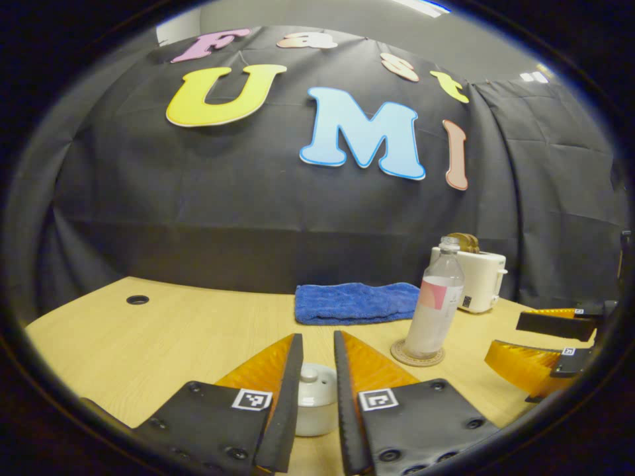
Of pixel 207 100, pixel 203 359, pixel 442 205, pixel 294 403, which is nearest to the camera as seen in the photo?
pixel 294 403

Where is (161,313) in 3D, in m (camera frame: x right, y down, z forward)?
(-0.310, 0.166, 0.307)

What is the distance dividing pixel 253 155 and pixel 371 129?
34.5 cm

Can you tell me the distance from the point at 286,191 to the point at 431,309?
1.388 ft

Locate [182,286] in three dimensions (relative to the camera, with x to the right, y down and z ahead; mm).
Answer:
(-363, 145, 473)

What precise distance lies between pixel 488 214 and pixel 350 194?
24.05 inches

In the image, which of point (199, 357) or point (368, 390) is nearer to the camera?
point (368, 390)

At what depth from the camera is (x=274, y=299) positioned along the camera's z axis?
0.49 metres

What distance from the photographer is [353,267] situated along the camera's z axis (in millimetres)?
554

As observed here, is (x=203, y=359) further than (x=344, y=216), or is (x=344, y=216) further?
(x=344, y=216)

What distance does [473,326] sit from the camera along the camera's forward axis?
32.4cm

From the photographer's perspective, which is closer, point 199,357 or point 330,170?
point 199,357

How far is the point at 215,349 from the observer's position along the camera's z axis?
0.24 metres

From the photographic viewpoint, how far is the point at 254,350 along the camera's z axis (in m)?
0.26

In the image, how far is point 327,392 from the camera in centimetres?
11.9

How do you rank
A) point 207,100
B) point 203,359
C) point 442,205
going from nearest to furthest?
point 203,359
point 207,100
point 442,205

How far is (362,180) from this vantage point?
535 mm

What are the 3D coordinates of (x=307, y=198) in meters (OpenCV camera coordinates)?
(-0.025, -0.113, 0.514)

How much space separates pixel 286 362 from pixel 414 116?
0.79m

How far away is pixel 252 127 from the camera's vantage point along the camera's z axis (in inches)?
18.58

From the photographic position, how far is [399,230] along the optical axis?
56.7 centimetres

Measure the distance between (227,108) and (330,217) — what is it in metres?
0.46

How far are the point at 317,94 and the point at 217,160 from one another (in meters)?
0.36
